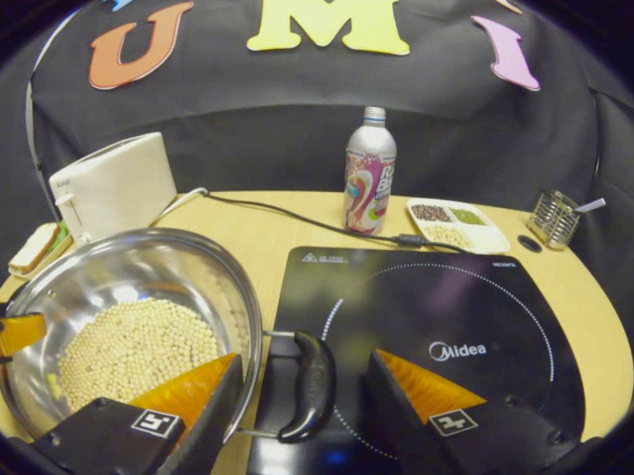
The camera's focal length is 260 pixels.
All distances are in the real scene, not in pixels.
How far is point (468, 280) to point (403, 371)?

15.1 cm

How far is point (310, 391) to point (286, 158)?

55.5 cm

How far is point (209, 223) to point (418, 289)?

32.8 cm

Need depth of point (468, 280) from the camera.

21.7 cm

is point (310, 346) further away than 9 cm from cam
Write 1 for yes and 0 for no.

1

depth check: point (286, 158) beyond point (418, 289)? Write 1 for yes and 0 for no.

1

depth from camera for point (209, 223)

39.2 cm

depth from camera for point (310, 391)

10.7 cm

